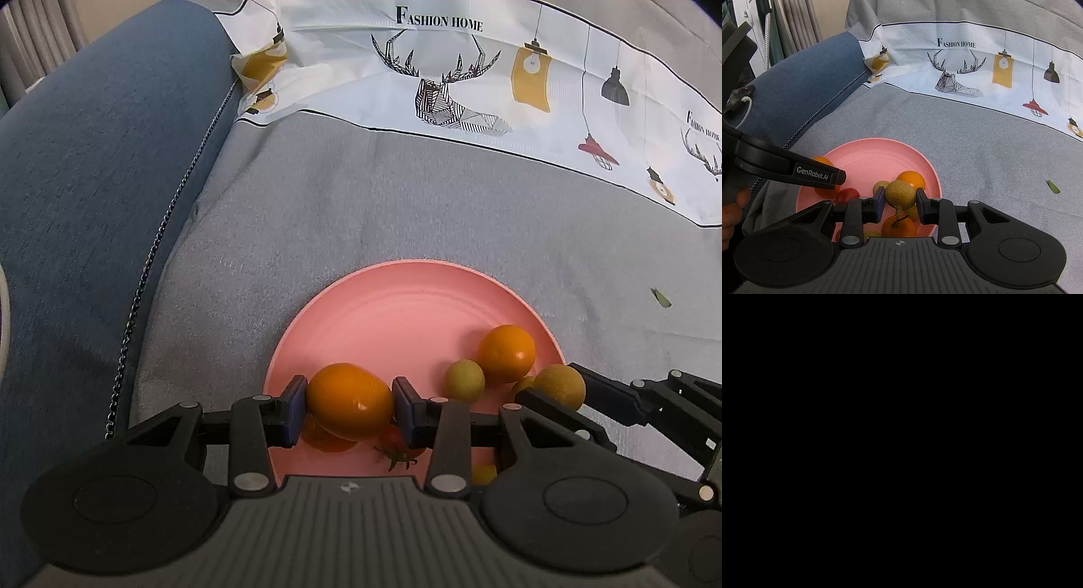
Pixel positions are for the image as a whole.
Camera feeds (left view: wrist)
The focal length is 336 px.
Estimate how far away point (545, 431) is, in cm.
7.8
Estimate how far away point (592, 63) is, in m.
0.324
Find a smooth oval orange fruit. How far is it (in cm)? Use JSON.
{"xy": [350, 400], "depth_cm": 12.7}
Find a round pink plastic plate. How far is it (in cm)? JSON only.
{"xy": [406, 298], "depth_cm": 22.7}
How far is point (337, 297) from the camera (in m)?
0.214
